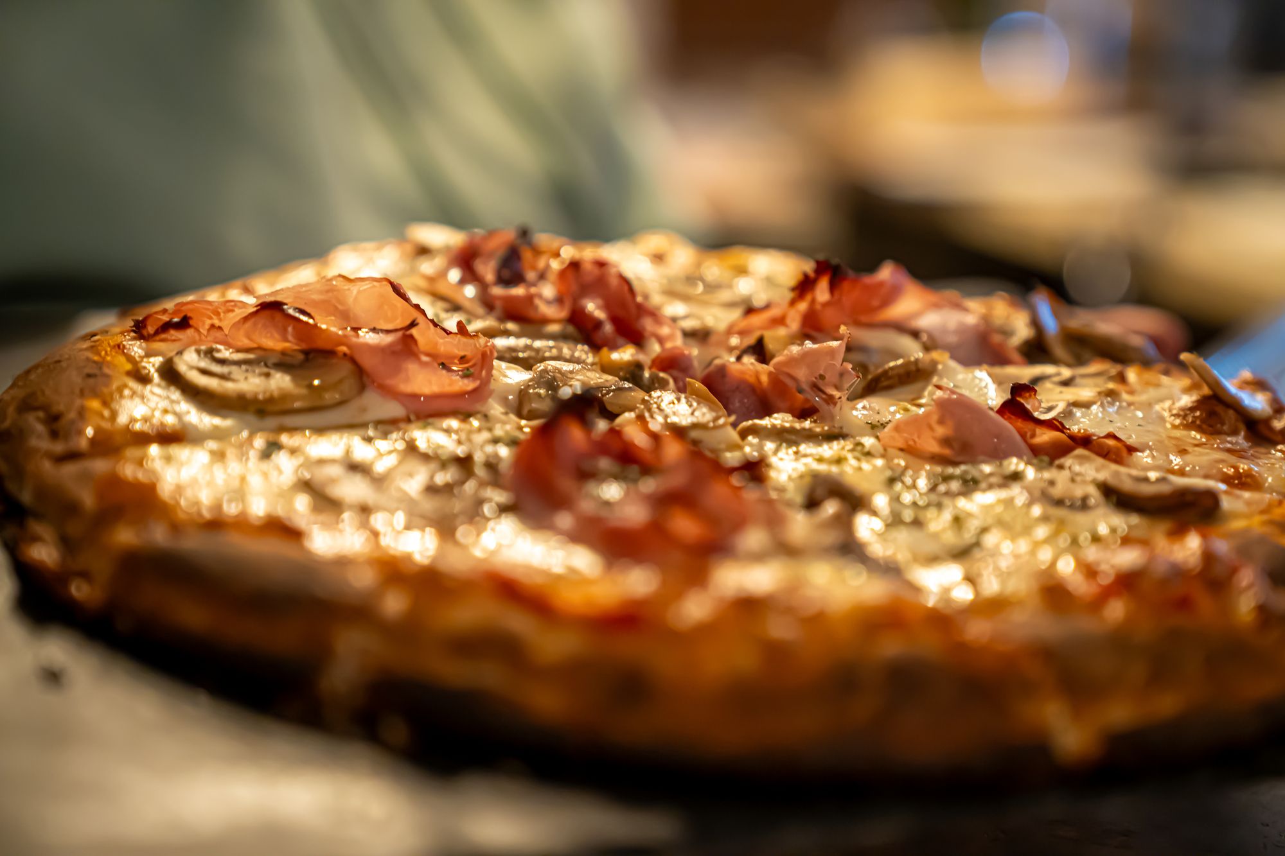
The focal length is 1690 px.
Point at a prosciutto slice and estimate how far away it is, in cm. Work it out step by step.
Position in the image: (347, 331)
Endpoints: (139, 318), (491, 364)
Size in pixels = sqrt((491 - 139)**2 + (364 - 318)**2) = 355 px
Actual size ~ 7.5 cm
Distance = focal length * actual size / size in pixels = 1690 * 7.5 / 355 = 35.7 cm
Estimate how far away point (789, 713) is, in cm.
28.9
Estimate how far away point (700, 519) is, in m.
0.304
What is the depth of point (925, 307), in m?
0.427
